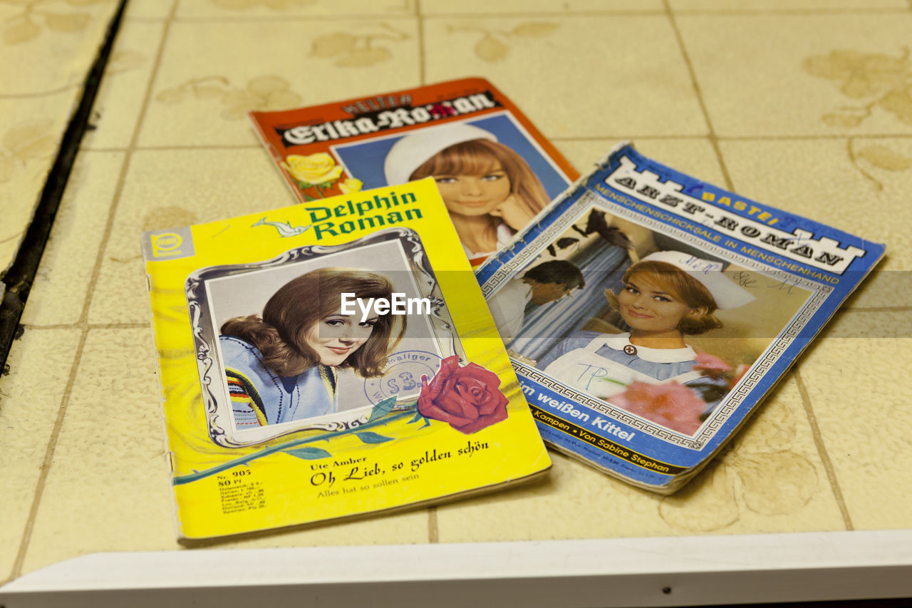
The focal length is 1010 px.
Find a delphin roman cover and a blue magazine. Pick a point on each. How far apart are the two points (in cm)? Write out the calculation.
Delphin roman cover: at (328, 365), depth ≈ 46.1 cm
Blue magazine: at (660, 314), depth ≈ 48.4 cm
Gap in the image plane ≈ 15.8 cm
Depth gap = 48.4 − 46.1 = 2.3 cm
Total distance = √(gap in the image plane² + depth gap²) = √(15.8² + 2.3²) = 16.0 cm
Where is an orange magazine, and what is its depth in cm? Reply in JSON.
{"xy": [424, 146], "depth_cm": 56.8}
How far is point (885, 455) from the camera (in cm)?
44.4
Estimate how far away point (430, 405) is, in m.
0.451
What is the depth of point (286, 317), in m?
0.475
